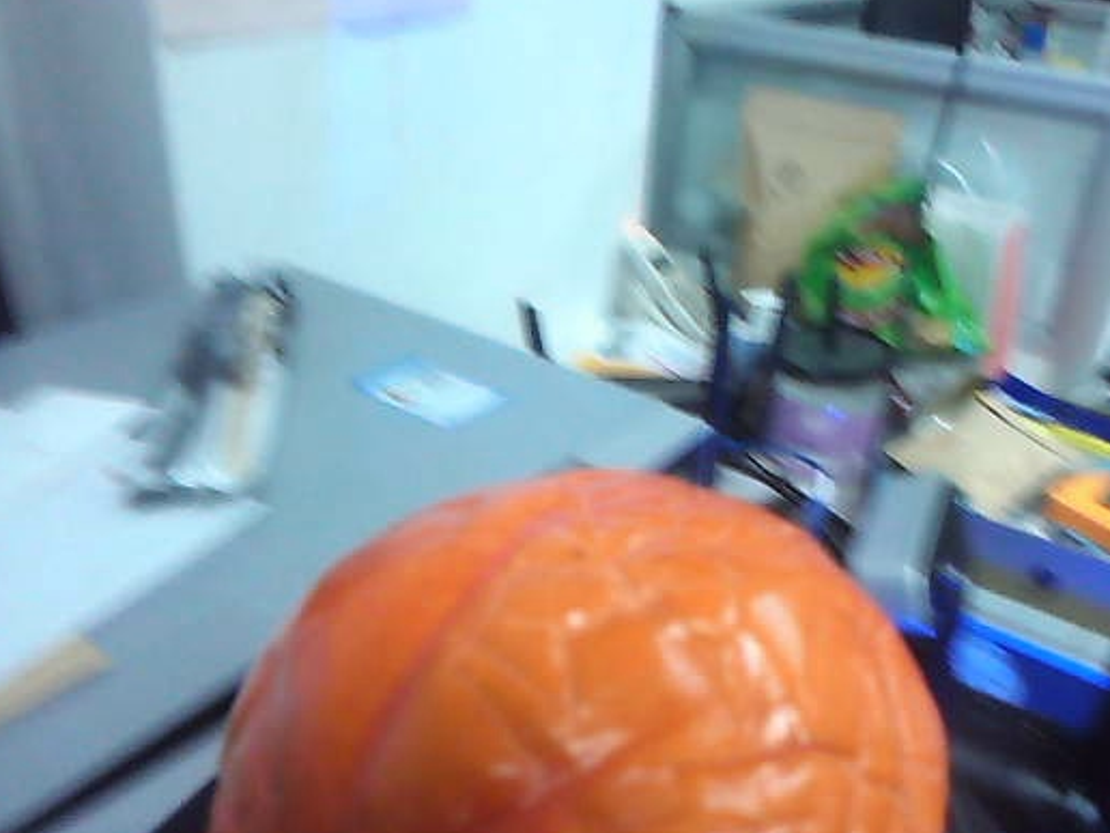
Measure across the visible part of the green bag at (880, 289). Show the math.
Real size: about 17.2 cm
Opposite edges: (845, 204), (905, 349)
Apparent size = sqrt((905 - 845)^2 + (349 - 204)^2) = 157 px
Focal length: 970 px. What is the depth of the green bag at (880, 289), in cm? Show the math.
Depth = focal length * real size / apparent size = 970 * 17.2 / 157 = 106.3 cm
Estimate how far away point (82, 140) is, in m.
0.706
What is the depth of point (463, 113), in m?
0.879
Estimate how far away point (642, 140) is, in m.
1.151
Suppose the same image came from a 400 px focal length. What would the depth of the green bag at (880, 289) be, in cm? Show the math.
Depth = focal length * real size / apparent size = 400 * 17.2 / 157 = 43.8 cm
